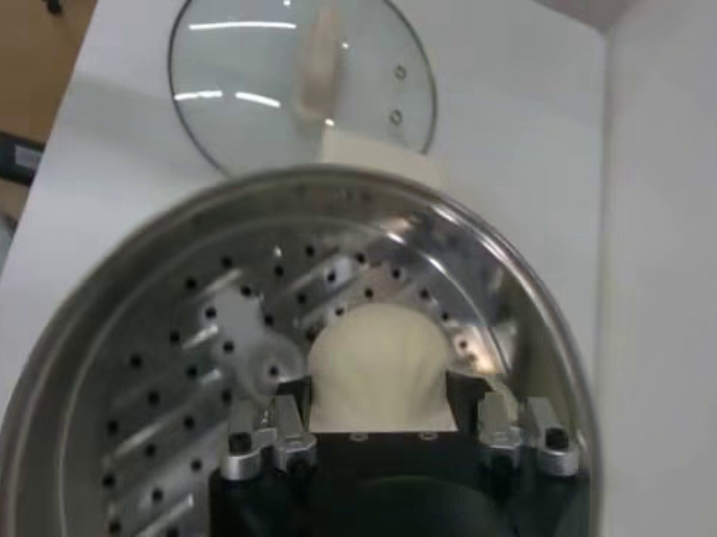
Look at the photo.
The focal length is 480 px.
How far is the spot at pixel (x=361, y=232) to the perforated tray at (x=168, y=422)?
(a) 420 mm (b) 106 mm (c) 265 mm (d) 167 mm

d

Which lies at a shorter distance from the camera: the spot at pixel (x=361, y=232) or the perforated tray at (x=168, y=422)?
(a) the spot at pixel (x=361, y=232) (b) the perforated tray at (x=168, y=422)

b

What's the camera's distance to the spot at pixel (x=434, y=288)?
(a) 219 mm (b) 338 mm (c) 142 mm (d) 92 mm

b

